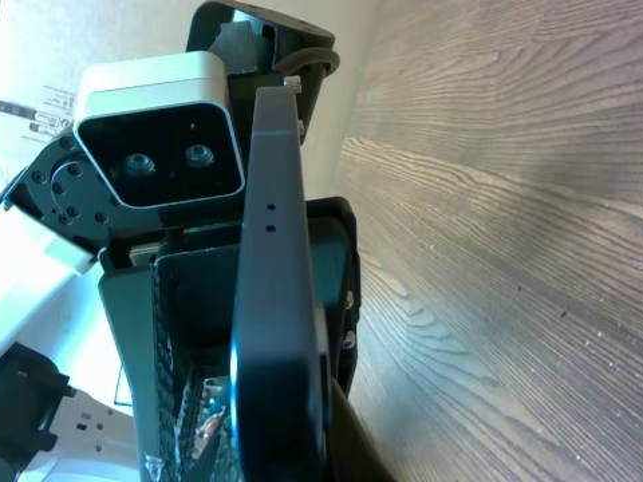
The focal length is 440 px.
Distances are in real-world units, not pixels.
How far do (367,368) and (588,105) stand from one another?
40.8cm

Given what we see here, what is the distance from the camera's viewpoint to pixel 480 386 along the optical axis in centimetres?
38.6

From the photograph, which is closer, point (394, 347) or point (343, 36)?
point (394, 347)

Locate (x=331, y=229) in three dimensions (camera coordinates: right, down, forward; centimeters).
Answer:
(0.3, -0.4, 14.9)

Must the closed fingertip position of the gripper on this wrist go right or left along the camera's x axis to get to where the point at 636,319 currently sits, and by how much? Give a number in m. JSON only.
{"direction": "right", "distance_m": 0.196}

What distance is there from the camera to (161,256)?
14.3cm

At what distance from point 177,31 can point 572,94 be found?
0.740 meters

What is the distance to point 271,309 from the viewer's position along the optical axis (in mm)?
69

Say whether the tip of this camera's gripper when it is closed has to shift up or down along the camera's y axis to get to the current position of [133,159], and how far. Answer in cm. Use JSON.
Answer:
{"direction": "up", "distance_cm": 6.0}

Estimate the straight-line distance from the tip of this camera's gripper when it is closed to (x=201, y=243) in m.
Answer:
0.073

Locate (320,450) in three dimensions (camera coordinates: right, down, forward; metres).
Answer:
(0.000, 0.029, 0.061)

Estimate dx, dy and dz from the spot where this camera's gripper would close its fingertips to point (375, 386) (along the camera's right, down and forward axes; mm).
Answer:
(73, 153, 468)

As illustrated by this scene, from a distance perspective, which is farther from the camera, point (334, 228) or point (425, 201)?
point (425, 201)

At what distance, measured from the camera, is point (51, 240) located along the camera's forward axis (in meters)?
0.226

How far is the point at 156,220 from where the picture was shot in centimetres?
16.8

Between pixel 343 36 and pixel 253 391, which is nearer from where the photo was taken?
pixel 253 391

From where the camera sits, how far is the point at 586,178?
328 mm

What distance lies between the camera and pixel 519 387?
1.128ft

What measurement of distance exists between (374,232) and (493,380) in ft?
1.103

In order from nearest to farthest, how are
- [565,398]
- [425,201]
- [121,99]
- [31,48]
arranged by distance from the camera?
[121,99]
[565,398]
[425,201]
[31,48]

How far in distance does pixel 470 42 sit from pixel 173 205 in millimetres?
491

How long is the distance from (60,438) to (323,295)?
0.307m

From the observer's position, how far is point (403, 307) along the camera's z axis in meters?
0.539

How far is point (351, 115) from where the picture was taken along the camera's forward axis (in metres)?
0.922

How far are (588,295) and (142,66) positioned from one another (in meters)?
0.311

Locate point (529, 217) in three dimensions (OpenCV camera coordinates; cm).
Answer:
(17.6, -2.0, 37.4)

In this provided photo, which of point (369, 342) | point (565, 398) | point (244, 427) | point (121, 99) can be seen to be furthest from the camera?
point (369, 342)
